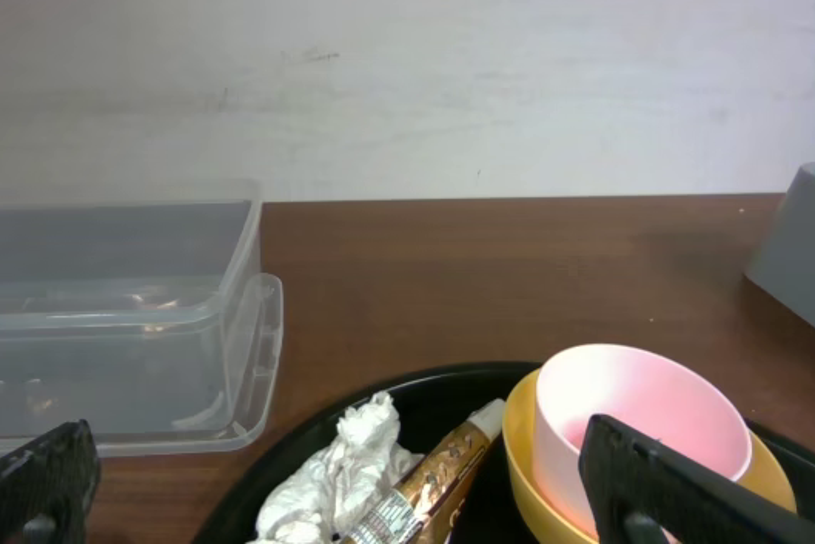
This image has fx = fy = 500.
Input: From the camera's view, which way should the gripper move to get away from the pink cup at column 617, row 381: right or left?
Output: left
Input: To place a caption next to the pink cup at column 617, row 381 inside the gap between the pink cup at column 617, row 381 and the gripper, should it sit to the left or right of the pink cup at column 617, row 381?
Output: left
